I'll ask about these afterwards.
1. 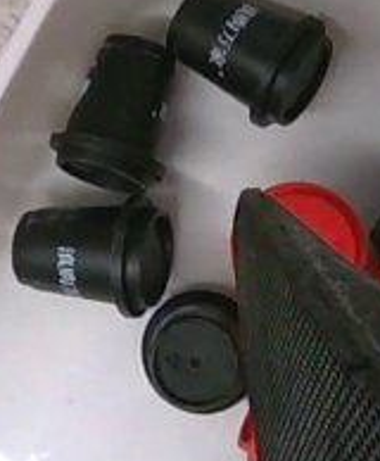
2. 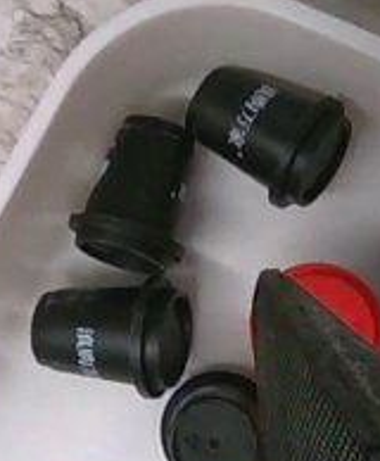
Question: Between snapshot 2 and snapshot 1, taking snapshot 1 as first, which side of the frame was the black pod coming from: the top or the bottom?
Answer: The top

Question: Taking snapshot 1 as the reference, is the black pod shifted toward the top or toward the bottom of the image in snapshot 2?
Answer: Toward the bottom

